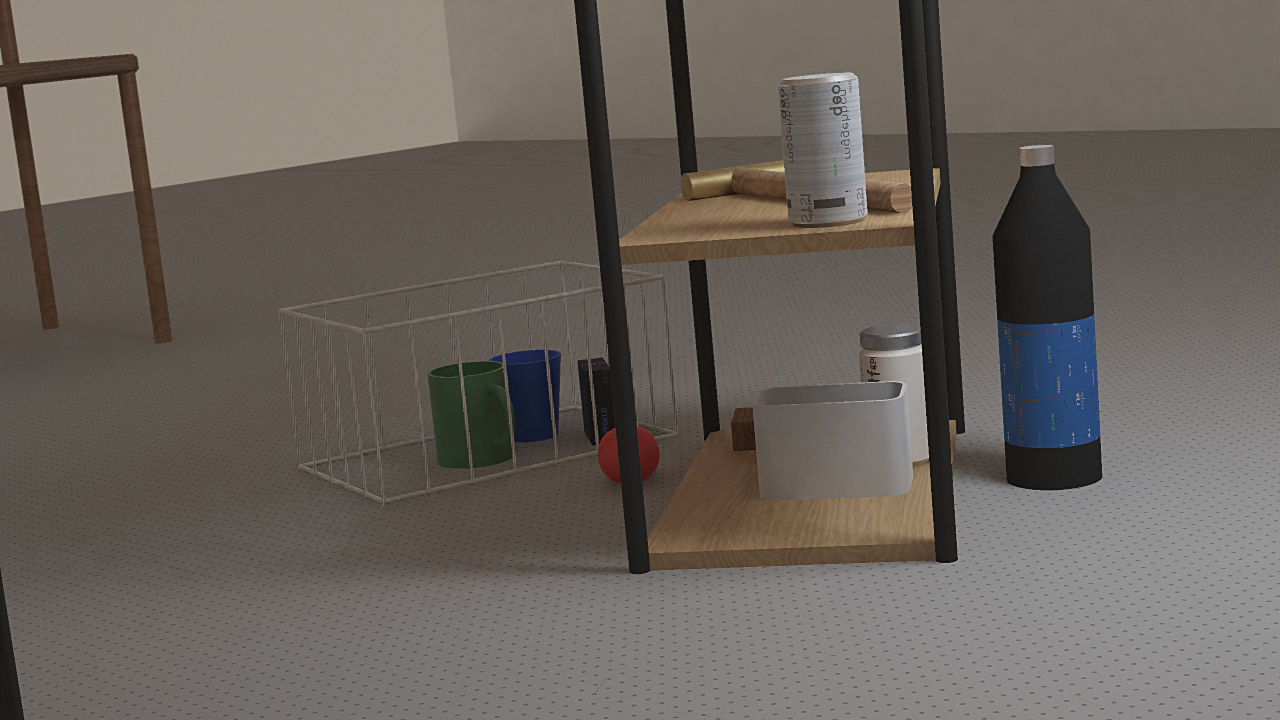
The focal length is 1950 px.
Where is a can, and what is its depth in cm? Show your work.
Position in the image: (823, 150)
Opposite edges: (817, 74), (829, 226)
Apparent size = sqrt((829 - 817)^2 + (226 - 74)^2) = 152 px
Actual size: about 12.3 cm
Depth = focal length * actual size / apparent size = 1950 * 12.3 / 152 = 157.8 cm
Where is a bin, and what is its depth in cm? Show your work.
Position in the image: (833, 441)
Opposite edges: (756, 445), (910, 437)
Apparent size = sqrt((910 - 756)^2 + (445 - 437)^2) = 154 px
Actual size: about 13.9 cm
Depth = focal length * actual size / apparent size = 1950 * 13.9 / 154 = 176.0 cm
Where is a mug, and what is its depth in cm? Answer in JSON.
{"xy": [479, 414], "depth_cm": 207.5}
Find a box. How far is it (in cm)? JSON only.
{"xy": [599, 396], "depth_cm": 212.8}
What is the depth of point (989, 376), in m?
2.299
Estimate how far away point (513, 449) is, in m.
2.031
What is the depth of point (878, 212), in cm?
166.9
